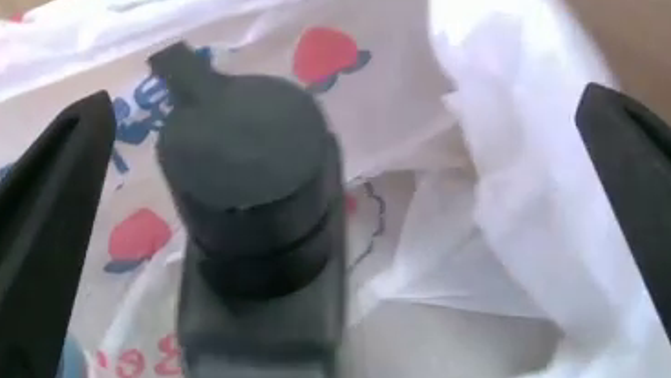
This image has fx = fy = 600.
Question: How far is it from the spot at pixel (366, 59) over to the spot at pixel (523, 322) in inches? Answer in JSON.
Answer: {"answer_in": 4.4}

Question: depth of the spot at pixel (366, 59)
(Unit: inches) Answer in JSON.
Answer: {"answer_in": 8.9}

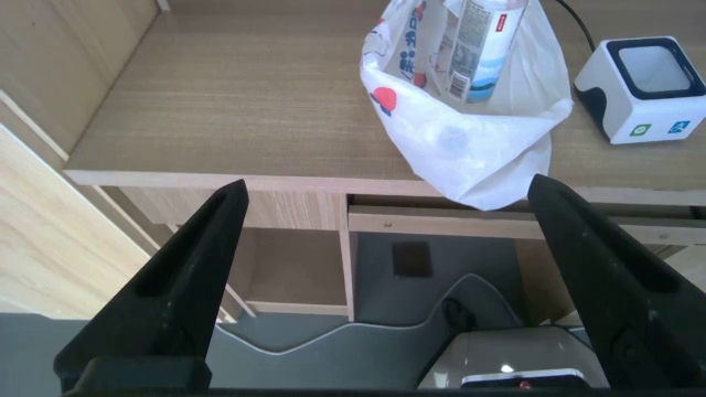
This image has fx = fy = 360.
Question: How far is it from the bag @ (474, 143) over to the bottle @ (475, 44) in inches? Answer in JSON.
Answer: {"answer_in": 3.8}

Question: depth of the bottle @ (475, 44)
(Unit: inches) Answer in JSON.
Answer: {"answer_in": 13.2}

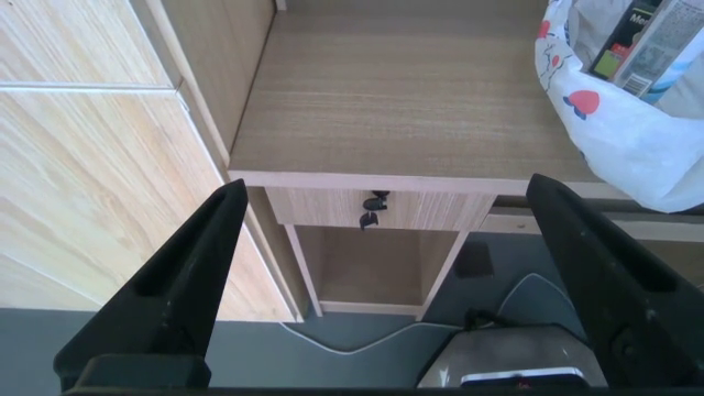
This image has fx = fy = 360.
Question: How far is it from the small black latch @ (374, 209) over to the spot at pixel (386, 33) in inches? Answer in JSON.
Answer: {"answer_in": 10.8}

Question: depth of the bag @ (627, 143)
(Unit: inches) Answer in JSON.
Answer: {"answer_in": 12.9}

